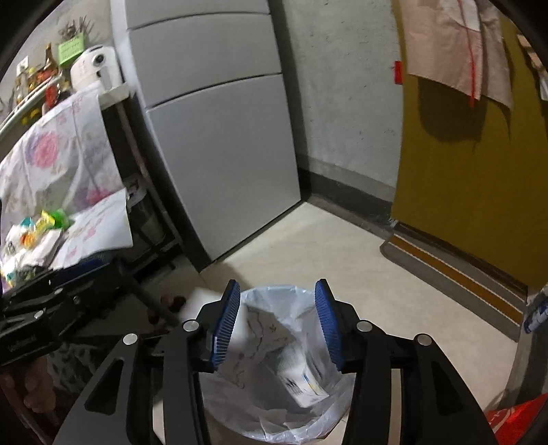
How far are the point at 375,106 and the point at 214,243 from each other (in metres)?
0.751

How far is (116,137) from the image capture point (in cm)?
51.8

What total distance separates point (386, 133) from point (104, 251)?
797 millimetres

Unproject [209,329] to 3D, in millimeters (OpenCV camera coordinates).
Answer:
(-28, 40, 78)

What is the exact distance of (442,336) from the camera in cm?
42.8

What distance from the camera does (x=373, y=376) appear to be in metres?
0.049

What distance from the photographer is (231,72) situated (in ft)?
1.660

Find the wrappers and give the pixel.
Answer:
(34, 239)

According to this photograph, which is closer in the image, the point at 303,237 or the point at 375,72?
the point at 375,72

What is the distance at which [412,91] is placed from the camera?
0.377 m

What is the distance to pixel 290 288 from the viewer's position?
35.9 centimetres

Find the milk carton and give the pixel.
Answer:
[301,383]

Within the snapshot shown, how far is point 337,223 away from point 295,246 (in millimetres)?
219

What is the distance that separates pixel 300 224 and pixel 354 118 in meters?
0.495

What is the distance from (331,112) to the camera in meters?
0.694

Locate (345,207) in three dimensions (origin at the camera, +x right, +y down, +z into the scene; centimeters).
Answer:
(31.9, -11.9, 92.8)

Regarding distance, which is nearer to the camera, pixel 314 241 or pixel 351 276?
pixel 351 276

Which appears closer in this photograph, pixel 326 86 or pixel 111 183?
pixel 111 183

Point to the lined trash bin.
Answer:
(274, 403)

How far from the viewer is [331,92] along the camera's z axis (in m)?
0.636
